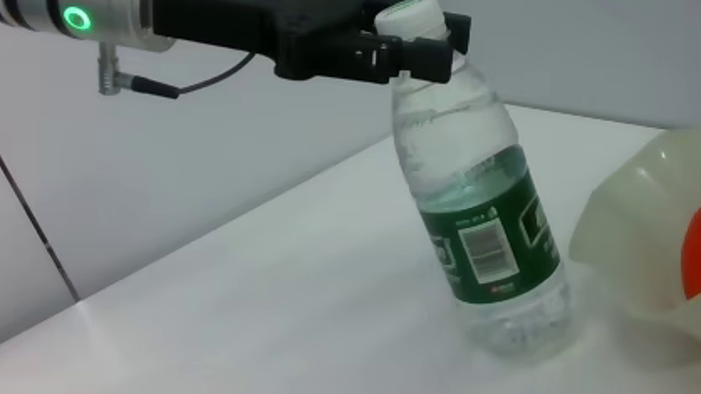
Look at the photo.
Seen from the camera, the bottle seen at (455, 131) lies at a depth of 0.49m.
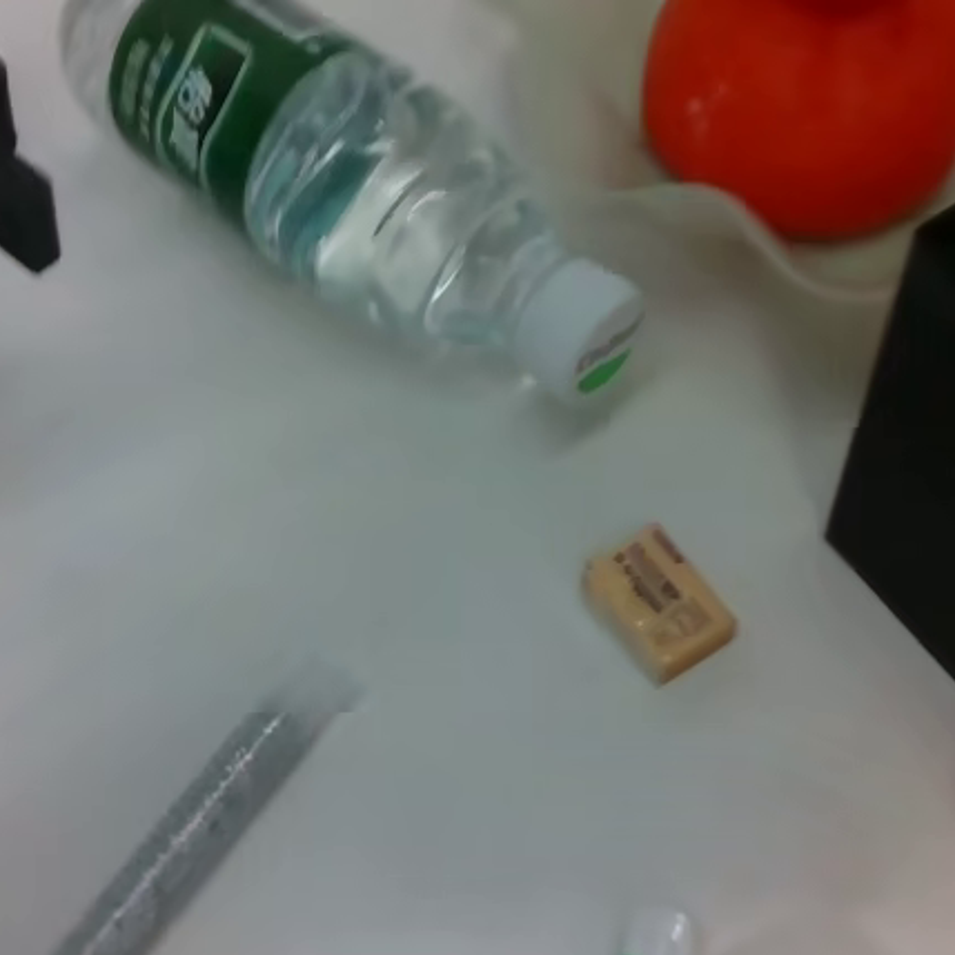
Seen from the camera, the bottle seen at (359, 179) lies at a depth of 0.33m.
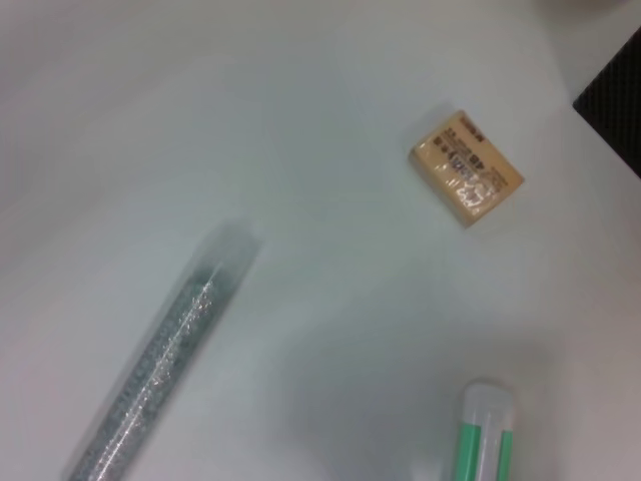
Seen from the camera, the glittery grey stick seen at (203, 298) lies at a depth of 0.19m.
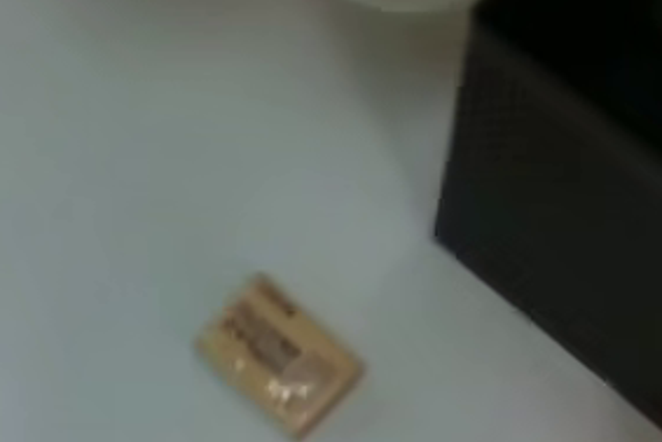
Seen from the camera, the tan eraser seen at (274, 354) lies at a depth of 0.31m.
